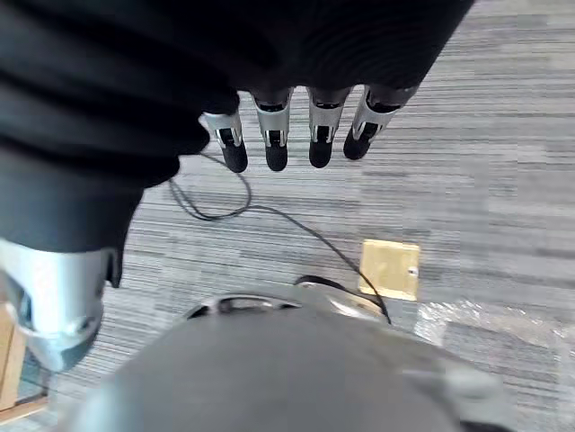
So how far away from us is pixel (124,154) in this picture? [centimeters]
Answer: Depth: 8.4 centimeters.
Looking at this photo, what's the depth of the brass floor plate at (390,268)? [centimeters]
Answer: Depth: 54.4 centimeters.
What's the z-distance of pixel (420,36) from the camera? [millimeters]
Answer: Roughly 59 millimeters.
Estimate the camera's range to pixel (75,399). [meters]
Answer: It's roughly 0.677 meters from the lens.
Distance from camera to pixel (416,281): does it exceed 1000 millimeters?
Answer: No.
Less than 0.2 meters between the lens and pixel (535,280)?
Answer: No.
